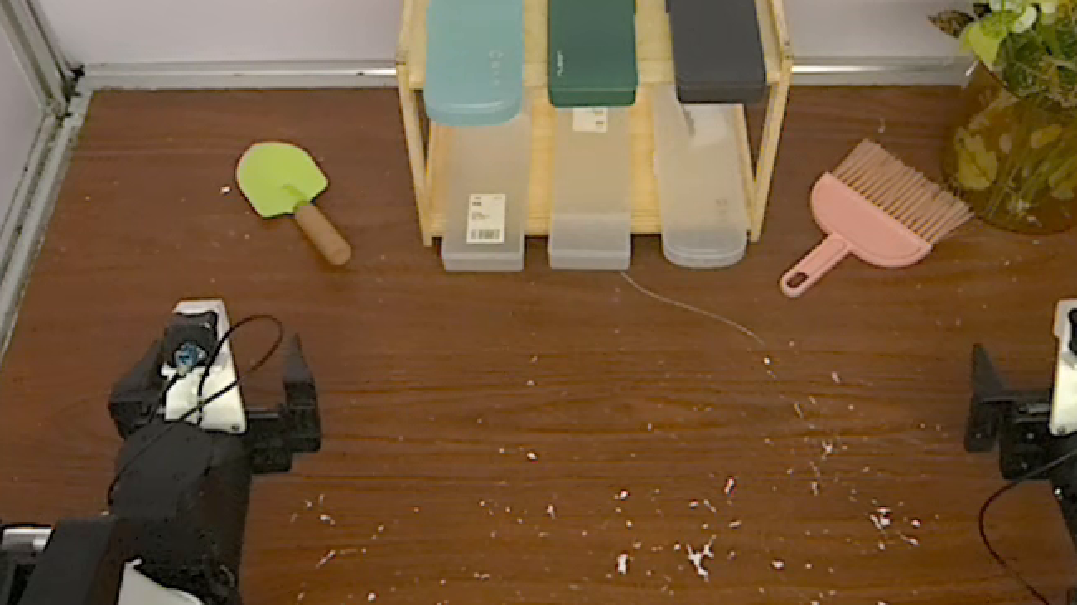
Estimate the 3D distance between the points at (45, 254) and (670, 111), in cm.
59.6
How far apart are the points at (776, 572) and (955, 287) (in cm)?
32.3
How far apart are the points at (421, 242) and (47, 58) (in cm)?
46.1
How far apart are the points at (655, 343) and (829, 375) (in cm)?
14.9
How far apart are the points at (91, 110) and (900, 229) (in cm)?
80.6
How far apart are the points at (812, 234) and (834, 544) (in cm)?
29.3
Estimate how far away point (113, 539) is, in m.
0.524
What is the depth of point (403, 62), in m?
0.937
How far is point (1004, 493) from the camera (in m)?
0.829
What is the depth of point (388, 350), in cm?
102.8
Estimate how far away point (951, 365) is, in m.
1.014
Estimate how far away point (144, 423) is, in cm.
82.0
